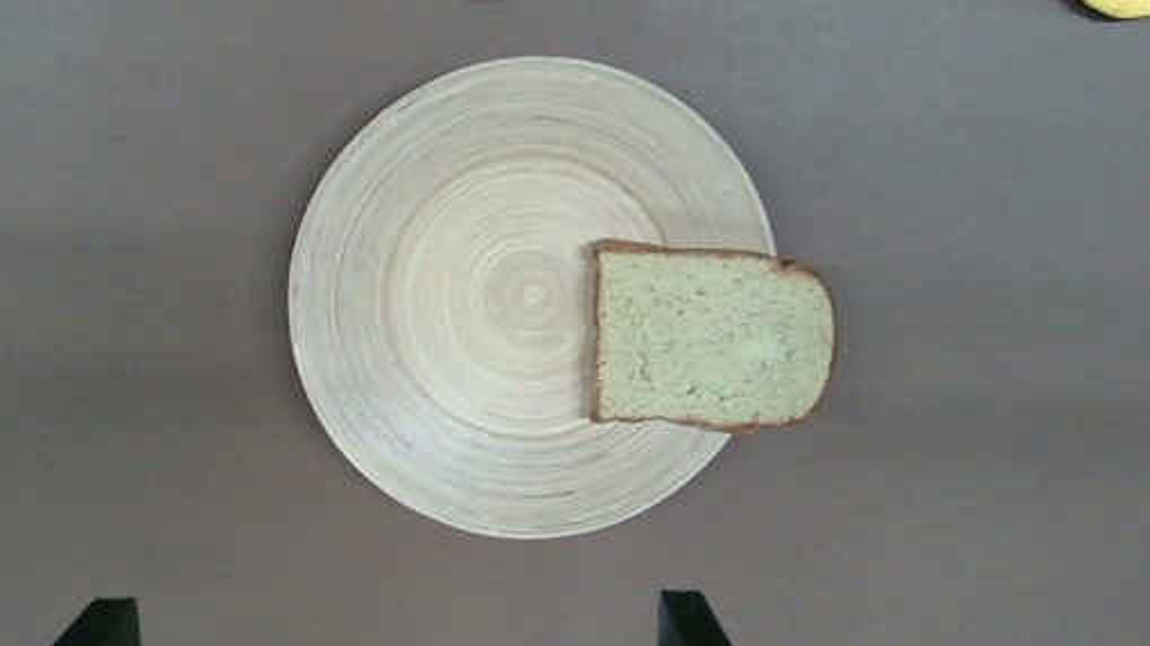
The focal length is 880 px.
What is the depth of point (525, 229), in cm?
55.8
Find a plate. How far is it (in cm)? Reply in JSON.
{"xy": [439, 299], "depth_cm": 56.5}
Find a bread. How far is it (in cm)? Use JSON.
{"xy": [715, 337], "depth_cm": 52.8}
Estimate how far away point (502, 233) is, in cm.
55.8
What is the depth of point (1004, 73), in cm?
54.9
